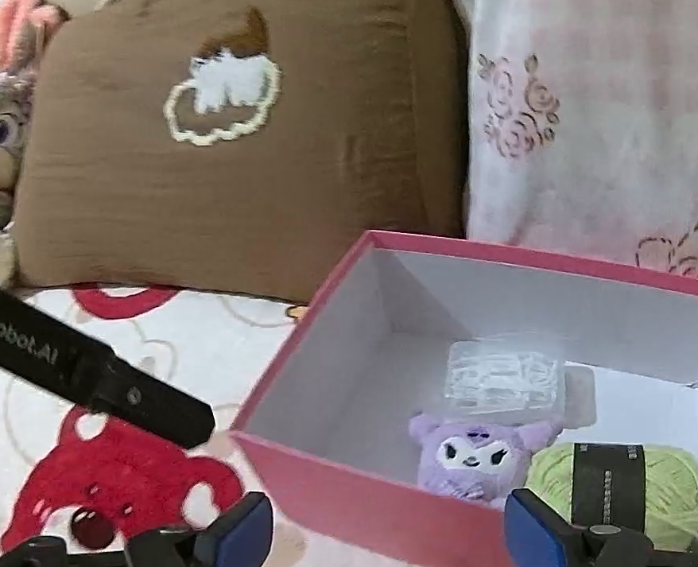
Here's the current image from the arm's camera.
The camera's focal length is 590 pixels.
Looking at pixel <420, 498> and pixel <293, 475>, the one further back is pixel <293, 475>.
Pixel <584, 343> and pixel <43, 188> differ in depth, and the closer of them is pixel <584, 343>.
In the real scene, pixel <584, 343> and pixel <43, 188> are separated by 639 mm, point to point.
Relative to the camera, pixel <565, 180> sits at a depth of 388 mm.
